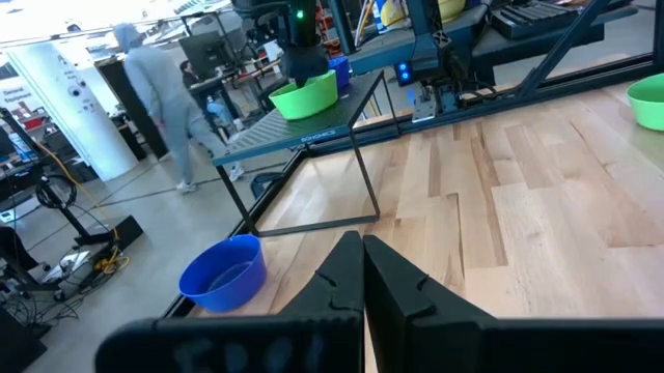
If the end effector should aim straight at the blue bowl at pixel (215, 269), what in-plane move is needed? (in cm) left 18.9, down 22.7
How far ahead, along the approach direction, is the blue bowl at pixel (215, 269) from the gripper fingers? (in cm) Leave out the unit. 33.1
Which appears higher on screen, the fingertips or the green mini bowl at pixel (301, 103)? the green mini bowl at pixel (301, 103)
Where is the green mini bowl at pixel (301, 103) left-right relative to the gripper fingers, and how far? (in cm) left 6.4
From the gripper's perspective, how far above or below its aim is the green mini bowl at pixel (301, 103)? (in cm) up 0.3
